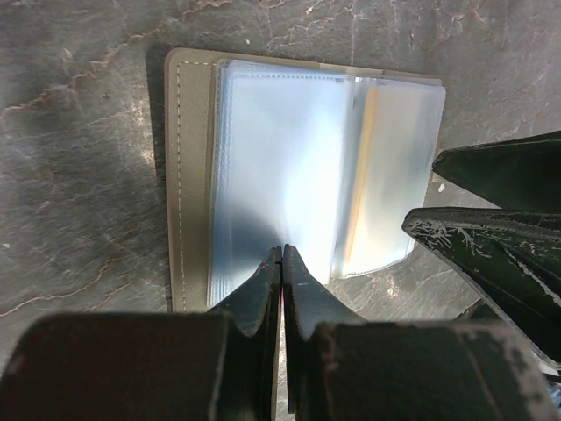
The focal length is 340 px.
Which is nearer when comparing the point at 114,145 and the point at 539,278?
the point at 114,145

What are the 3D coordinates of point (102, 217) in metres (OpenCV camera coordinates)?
(-0.058, 0.002, 0.108)

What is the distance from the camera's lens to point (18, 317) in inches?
4.04

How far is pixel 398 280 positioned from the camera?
237 mm

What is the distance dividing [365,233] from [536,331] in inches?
3.18

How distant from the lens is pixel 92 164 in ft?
0.33

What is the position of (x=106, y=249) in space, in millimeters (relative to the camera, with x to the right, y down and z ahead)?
(-59, 12, 111)

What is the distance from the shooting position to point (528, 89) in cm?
26.3

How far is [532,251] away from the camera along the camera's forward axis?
0.12m

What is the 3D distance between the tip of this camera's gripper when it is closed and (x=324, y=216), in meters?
0.03

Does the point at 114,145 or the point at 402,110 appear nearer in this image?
the point at 114,145

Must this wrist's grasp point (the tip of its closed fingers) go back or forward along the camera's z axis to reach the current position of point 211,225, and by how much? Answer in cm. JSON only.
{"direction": "back", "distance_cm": 1.8}

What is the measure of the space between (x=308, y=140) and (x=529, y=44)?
211mm

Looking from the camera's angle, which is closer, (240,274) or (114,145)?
(114,145)

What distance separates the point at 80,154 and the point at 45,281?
41 mm

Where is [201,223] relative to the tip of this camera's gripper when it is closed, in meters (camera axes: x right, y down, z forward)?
(-0.029, -0.015, -0.021)

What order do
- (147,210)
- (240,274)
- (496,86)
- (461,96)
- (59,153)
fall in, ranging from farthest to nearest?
(496,86) → (461,96) → (240,274) → (147,210) → (59,153)

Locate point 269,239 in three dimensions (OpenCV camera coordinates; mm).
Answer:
(-7, 12, 147)

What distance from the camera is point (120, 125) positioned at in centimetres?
10.2

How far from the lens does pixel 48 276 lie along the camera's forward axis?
104mm

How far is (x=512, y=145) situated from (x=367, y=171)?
0.07 m

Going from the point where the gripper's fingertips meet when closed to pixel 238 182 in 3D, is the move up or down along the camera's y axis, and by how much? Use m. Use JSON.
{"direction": "up", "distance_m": 0.030}

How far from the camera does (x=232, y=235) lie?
0.14 meters

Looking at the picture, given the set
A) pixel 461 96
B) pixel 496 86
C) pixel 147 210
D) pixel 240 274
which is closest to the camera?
pixel 147 210

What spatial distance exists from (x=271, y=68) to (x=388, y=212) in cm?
10.0

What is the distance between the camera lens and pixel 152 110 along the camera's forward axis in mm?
106
